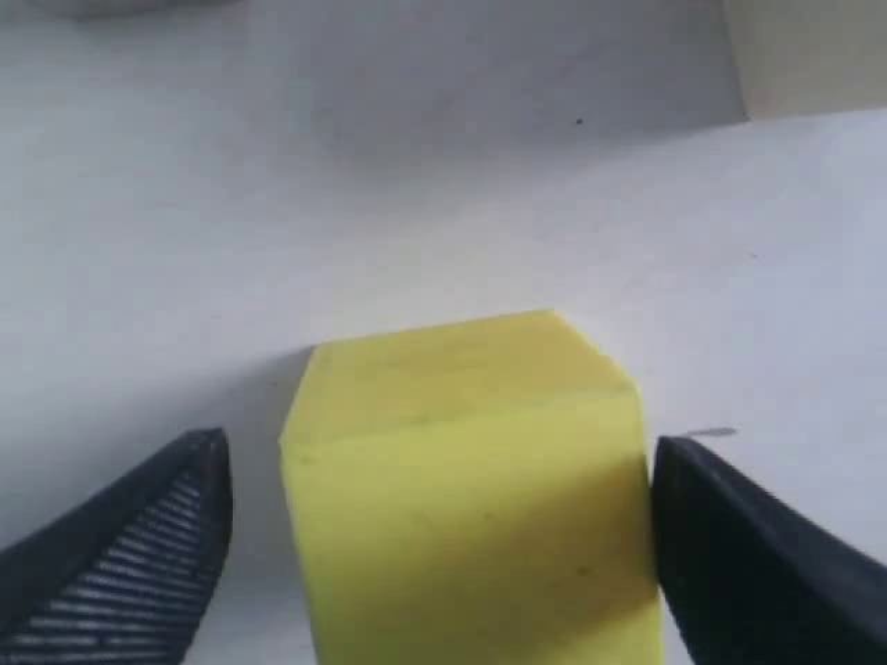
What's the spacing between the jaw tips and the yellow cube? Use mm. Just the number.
12
